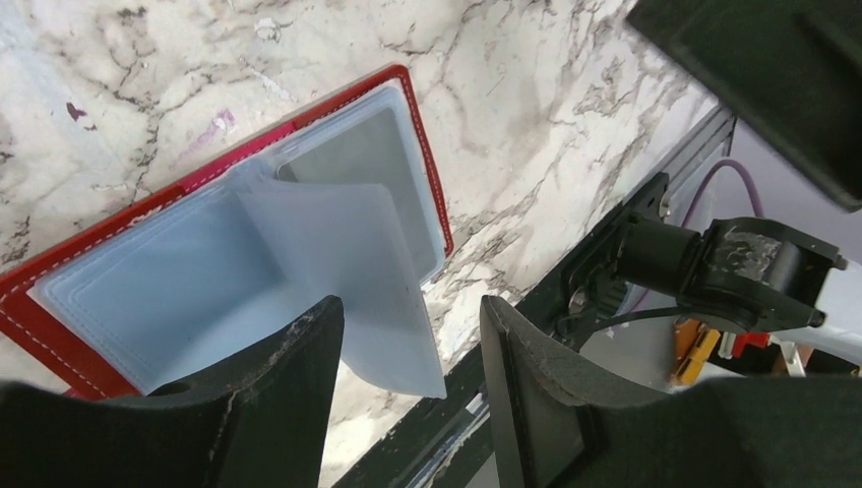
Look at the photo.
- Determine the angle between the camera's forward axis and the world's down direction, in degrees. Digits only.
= 49
